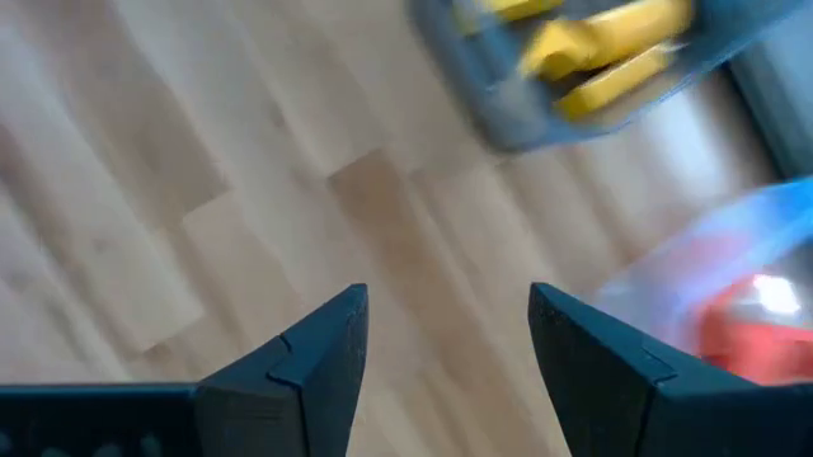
Operator: I'm aiming for the yellow bar block @ (x=619, y=80): left or right from here? Tell me briefly.
Robot: Looks like right.
Operator: How far are the pincers' tips from the dark grey plastic bin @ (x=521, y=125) (cm)? Round it. Tell me briefly.
Robot: Close to 12 centimeters.
Operator: The yellow bar block @ (x=619, y=80) is how far from the camera (cm)? Round it. Tell me briefly.
Robot: Maybe 24 centimeters.
